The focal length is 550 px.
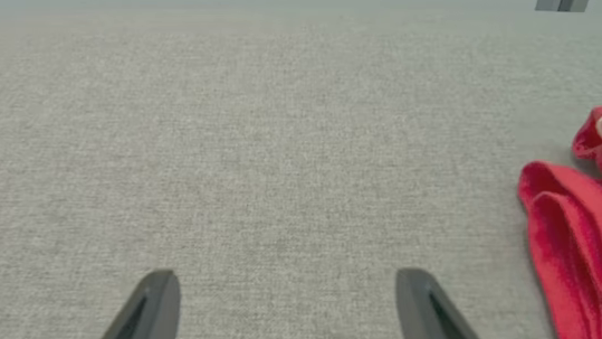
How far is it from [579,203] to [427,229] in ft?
0.155

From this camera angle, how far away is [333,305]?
0.535ft

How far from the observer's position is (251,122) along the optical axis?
24.2cm

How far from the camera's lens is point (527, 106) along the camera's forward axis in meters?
0.250

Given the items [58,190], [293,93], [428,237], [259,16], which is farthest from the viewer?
[259,16]

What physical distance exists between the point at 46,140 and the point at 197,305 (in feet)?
0.380

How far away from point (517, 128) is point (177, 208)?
0.473 ft

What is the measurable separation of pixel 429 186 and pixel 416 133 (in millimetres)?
35

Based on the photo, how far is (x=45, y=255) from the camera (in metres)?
0.180

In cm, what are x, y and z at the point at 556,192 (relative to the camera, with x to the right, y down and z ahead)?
(8.2, 0.8, 17.8)

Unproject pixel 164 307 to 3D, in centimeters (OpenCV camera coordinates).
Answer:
(-2.3, 2.3, 9.1)

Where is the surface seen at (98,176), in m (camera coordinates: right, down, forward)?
(-0.078, 0.003, 0.213)

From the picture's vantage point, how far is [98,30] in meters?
0.338

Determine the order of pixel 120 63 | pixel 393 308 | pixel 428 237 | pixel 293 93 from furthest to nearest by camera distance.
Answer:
pixel 120 63 > pixel 293 93 > pixel 428 237 > pixel 393 308

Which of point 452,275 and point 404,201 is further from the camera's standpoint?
point 404,201

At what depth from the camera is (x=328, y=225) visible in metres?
0.190

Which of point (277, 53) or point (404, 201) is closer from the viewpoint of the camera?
point (404, 201)

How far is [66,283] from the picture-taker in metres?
0.170

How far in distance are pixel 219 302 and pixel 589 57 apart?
0.798 feet

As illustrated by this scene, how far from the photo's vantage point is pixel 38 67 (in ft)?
0.962

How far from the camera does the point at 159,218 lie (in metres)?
0.193

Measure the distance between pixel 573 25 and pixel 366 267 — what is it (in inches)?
9.93

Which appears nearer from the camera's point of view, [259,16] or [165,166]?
[165,166]
